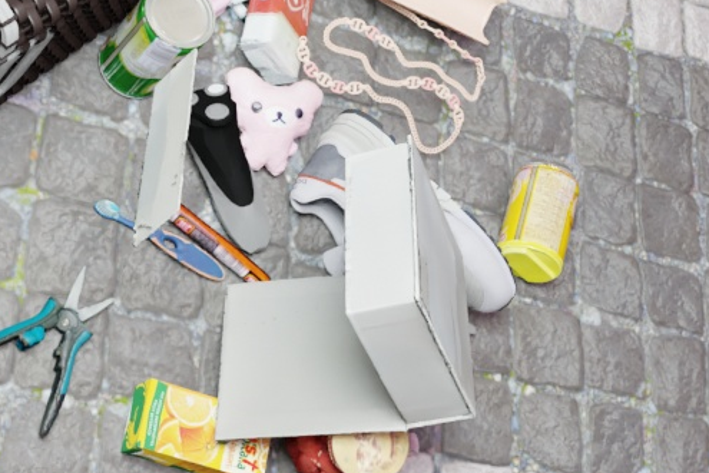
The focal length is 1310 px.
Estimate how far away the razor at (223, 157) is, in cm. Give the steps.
Edge pixels: (201, 87), (251, 253)
Real size parallel to the image plane ≈ 15.7 cm
Size in pixels = √((251 − 201)² + (253 − 87)²) = 173 px
Distance = focal length × real size ÷ size in pixels = 1310 × 15.7 ÷ 173 = 118.9 cm
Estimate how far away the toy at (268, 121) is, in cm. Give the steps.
Edge pixels: (252, 69), (252, 170)
Real size parallel to the image plane ≈ 9.4 cm
Size in pixels = 170 − 69 = 101 px
Distance = focal length × real size ÷ size in pixels = 1310 × 9.4 ÷ 101 = 121.9 cm
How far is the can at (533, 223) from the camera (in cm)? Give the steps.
Edge pixels: (551, 164), (526, 282)
Real size parallel to the image plane ≈ 12.1 cm
Size in pixels = √((551 − 526)² + (282 − 164)²) = 121 px
Distance = focal length × real size ÷ size in pixels = 1310 × 12.1 ÷ 121 = 131.0 cm
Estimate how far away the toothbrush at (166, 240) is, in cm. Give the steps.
Edge pixels: (98, 200), (224, 277)
Real size parallel to the image plane ≈ 13.0 cm
Size in pixels = √((224 − 98)² + (277 − 200)²) = 148 px
Distance = focal length × real size ÷ size in pixels = 1310 × 13.0 ÷ 148 = 115.1 cm
